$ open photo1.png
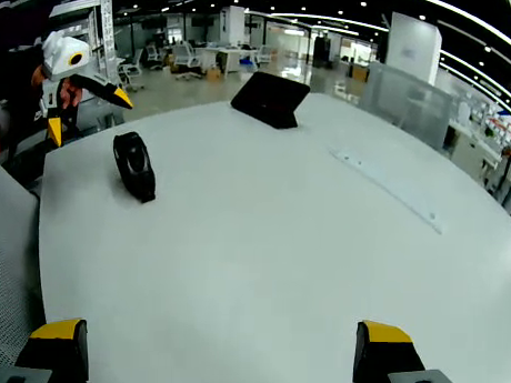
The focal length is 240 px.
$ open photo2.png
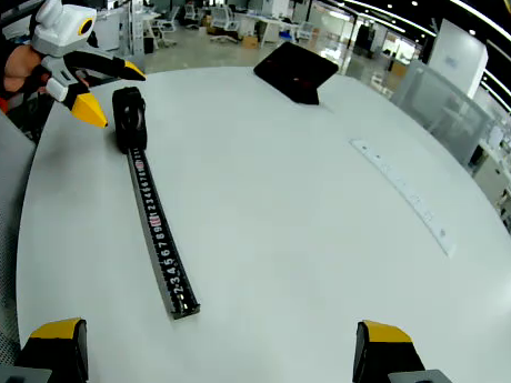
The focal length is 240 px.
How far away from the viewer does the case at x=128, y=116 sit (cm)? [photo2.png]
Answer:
28.5
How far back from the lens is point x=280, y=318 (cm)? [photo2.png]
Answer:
19.3
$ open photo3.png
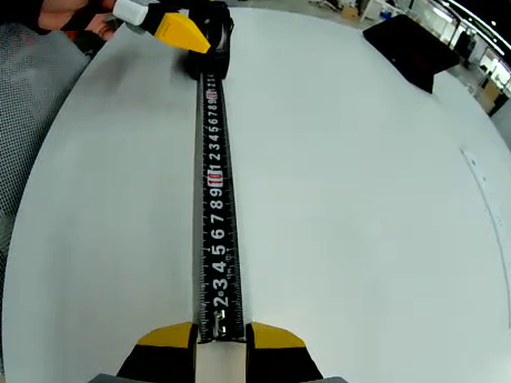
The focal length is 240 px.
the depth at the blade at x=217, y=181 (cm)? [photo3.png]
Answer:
16.2
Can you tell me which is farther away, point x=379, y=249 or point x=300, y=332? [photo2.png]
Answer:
point x=379, y=249
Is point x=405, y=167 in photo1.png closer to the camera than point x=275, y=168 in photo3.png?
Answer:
no
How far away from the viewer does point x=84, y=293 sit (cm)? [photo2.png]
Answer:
16.3
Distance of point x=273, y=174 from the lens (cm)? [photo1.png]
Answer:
41.0
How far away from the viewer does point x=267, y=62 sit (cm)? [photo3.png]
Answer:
27.7
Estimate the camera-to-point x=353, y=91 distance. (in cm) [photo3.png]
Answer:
26.4
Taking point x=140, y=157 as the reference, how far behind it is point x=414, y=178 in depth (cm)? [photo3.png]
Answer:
3.0
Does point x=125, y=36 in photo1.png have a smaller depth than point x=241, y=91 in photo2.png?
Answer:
no
